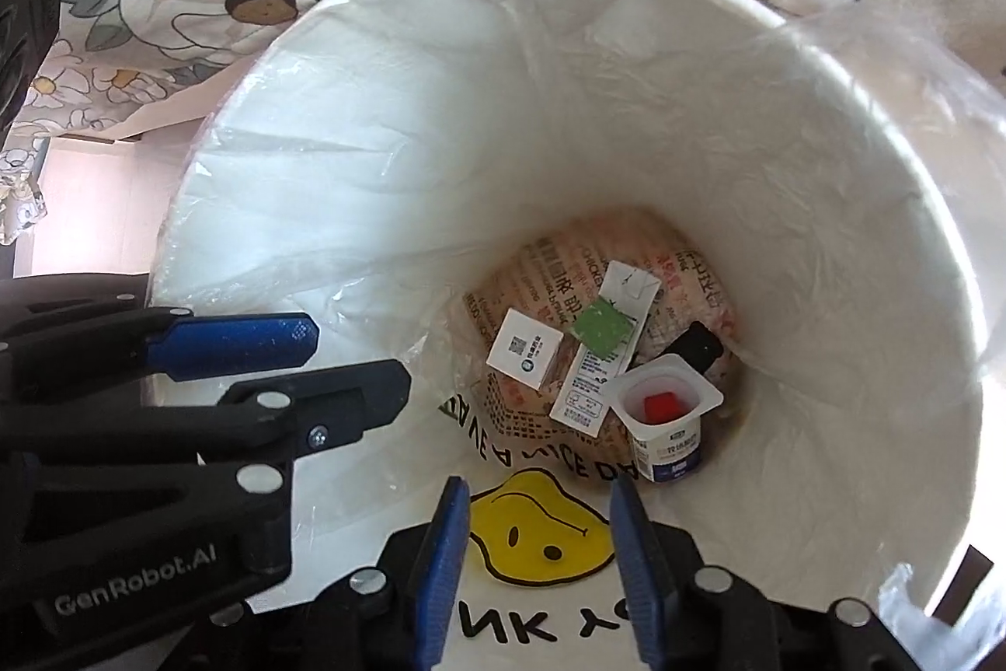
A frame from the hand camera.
Prompt: Is a gripper opening of 7 cm wide enough to fit around the small white box at x=523, y=353?
(A) No
(B) Yes
Response: (B) Yes

Prompt: Move the white yogurt cup at x=666, y=451, not the camera: which way, horizontally, gets it centred in the image?
(A) left
(B) right
Response: (A) left

